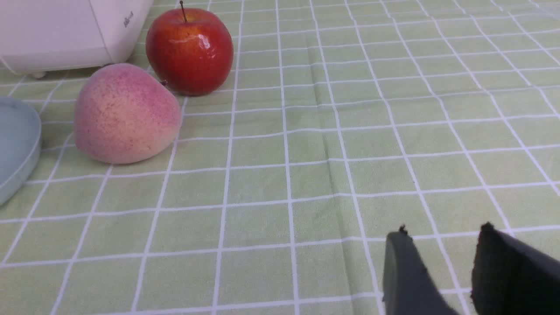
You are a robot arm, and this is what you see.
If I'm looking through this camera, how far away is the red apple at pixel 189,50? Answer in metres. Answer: 0.352 m
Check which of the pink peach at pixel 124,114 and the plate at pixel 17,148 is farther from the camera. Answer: the plate
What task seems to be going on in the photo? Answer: The gripper may be about to pick up or move a piece of fruit, though it hasn't reached one yet.
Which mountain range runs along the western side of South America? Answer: The Andes run along the western side of South America.
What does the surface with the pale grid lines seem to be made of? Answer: Ceramic tile with grout
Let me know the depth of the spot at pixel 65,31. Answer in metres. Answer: 0.383 m
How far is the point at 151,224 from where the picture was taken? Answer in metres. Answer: 0.281 m
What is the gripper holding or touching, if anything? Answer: Nothing
